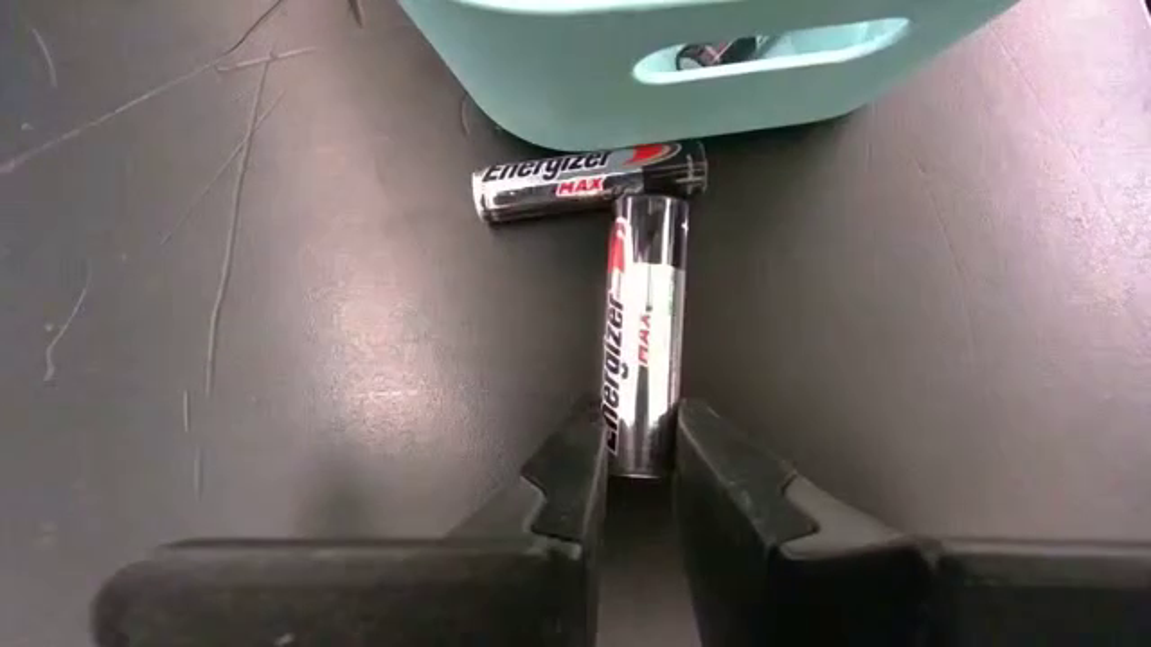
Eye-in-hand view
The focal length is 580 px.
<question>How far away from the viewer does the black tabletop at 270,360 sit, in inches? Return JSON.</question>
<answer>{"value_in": 4.2}</answer>
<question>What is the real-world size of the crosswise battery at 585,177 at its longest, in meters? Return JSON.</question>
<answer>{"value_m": 0.041}</answer>
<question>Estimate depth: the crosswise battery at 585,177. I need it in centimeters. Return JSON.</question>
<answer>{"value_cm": 10.1}</answer>
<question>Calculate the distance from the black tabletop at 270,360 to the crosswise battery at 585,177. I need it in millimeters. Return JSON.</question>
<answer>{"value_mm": 66}</answer>
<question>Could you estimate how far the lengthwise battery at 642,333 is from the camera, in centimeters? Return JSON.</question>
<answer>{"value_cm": 9.8}</answer>
